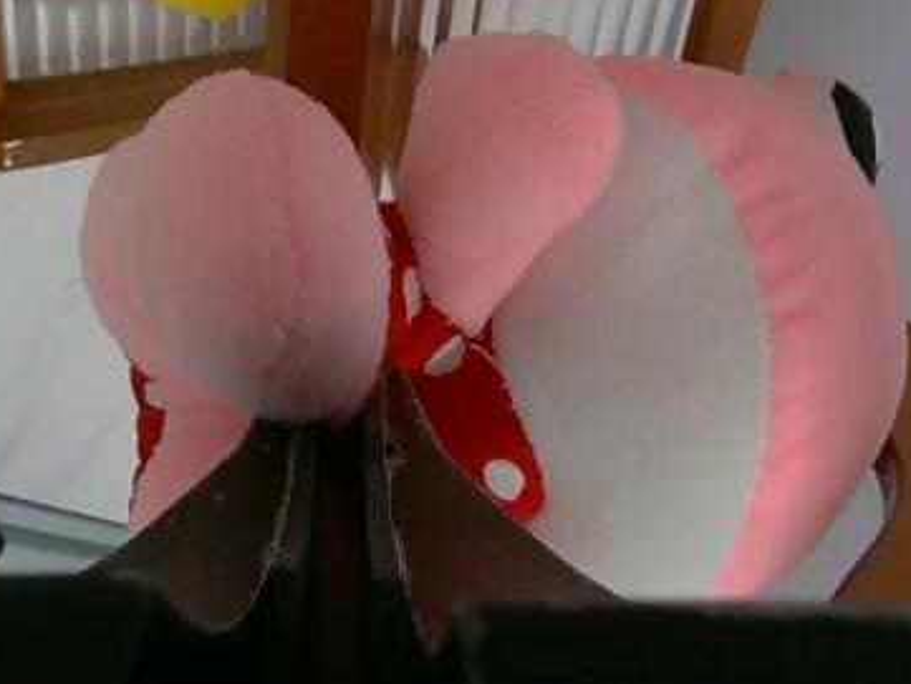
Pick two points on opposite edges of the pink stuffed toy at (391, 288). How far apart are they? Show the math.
Physical size ≈ 12.6 cm
Endpoints: (83, 245), (905, 360)
Size in pixels = √((905 - 83)² + (360 - 245)²) = 830 px
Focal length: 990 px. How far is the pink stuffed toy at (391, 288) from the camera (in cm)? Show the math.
Distance from the camera = focal length × physical size / size in pixels = 990 × 12.6 / 830 = 15.0 cm
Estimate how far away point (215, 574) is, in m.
0.073
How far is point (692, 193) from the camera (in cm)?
14.3
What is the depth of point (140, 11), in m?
0.330
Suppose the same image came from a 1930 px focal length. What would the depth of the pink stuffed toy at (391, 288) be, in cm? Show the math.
Distance from the camera = focal length × physical size / size in pixels = 1930 × 12.6 / 830 = 29.3 cm
